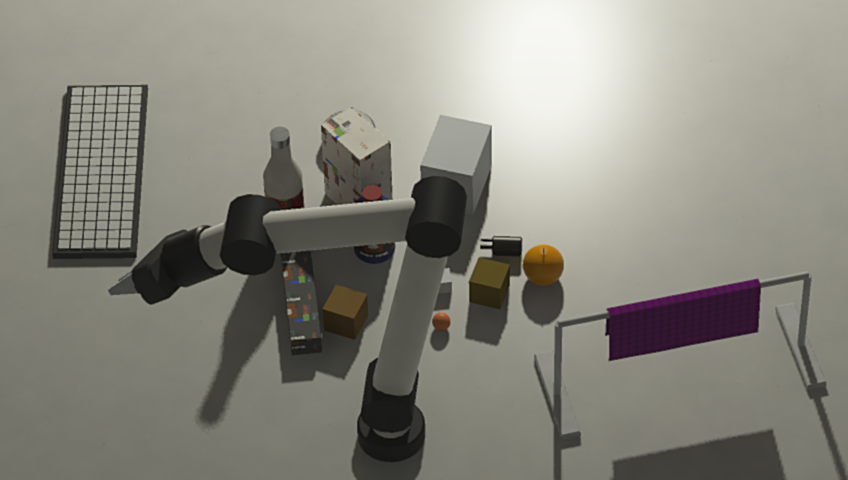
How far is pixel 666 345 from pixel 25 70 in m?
1.207

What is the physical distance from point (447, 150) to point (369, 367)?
0.465 meters

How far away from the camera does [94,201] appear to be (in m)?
5.450

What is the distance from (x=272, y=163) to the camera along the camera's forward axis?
528.2cm

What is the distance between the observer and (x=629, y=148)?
552.5cm

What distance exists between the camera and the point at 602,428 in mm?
5163

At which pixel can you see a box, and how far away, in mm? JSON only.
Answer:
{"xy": [460, 155], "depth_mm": 5397}

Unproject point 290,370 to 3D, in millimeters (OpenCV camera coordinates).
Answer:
(-201, 196, 5245)

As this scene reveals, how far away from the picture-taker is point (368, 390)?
5.058 meters

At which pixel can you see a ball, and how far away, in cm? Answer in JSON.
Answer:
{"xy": [441, 321], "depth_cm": 526.9}

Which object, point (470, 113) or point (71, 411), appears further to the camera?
point (470, 113)

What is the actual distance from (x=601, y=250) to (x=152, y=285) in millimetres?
849

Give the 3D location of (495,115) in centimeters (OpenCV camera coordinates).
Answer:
(11.4, -19.9, 557.7)

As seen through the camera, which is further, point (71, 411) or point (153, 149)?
point (153, 149)

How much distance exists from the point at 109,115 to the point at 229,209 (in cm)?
79.1

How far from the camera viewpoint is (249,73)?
564.6 centimetres

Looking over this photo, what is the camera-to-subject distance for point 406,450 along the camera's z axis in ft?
16.771

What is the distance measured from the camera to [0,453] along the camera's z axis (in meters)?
5.153

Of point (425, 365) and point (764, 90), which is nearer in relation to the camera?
point (425, 365)
